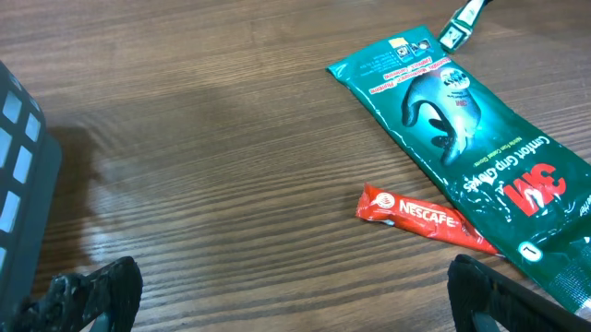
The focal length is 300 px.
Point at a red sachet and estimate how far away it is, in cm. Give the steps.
Pixel: (436, 221)
Edge pixels: (359, 200), (481, 235)
Size in pixels = sqrt((481 - 359)**2 + (235 - 200)**2) = 127 px
Real size ~ 10.2 cm
Depth = focal length * real size / size in pixels = 300 * 10.2 / 127 = 24.1 cm
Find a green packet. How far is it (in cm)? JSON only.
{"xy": [512, 178], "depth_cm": 26.1}
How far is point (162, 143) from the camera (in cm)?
28.4
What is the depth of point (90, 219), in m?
0.246
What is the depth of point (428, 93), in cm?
30.9
